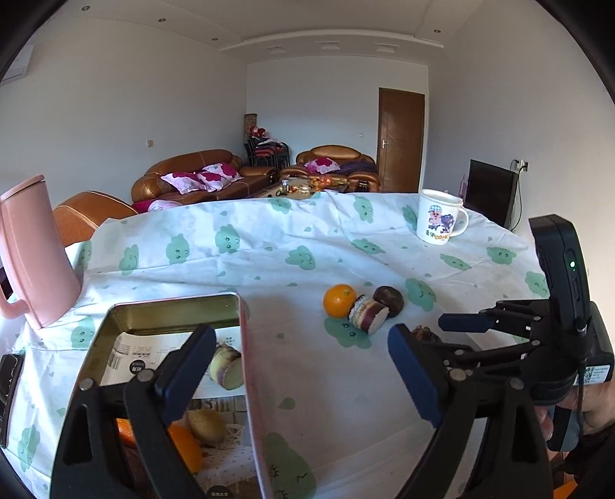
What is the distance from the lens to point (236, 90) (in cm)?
347.9

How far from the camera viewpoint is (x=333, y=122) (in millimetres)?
3768

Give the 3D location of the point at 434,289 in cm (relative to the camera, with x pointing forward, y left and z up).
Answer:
(28.6, -18.4, -3.8)

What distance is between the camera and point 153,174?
215.8 centimetres

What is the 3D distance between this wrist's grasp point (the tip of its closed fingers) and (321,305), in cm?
14.4

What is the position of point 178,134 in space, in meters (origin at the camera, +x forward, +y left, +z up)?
(2.565, 1.675, 1.765)

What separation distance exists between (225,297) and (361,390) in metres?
0.150

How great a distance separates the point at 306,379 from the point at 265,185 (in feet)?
10.804

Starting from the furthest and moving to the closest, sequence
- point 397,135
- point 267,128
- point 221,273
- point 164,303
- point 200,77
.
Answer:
1. point 267,128
2. point 397,135
3. point 200,77
4. point 221,273
5. point 164,303

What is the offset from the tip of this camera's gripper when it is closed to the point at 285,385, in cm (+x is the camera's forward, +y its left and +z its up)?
(4.9, 1.3, -6.9)

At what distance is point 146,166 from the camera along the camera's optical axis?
2.212 meters

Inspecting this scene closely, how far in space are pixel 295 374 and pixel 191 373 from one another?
0.423ft

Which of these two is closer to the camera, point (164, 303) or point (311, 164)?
point (164, 303)

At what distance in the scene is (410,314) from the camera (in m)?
0.251

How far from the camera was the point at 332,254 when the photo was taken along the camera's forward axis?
0.370m

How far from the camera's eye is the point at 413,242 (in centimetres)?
43.1

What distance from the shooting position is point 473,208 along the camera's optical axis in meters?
1.620

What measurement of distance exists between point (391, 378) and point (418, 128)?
464.2 cm

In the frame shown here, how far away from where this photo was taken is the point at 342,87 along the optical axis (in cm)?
340.8

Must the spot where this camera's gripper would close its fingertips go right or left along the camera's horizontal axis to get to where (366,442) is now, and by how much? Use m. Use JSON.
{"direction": "right", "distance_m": 0.048}

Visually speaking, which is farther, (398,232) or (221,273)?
(398,232)

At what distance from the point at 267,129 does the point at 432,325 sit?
4813 mm

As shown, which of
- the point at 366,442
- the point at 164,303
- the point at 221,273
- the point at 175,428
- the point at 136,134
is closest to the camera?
the point at 175,428

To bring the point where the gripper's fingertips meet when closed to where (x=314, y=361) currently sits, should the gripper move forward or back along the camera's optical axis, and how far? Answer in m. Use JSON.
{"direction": "forward", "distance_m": 0.072}

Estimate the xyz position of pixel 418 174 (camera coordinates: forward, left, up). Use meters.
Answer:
(3.812, -2.224, 1.675)

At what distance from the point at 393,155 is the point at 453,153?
1424mm

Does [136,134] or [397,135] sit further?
[397,135]
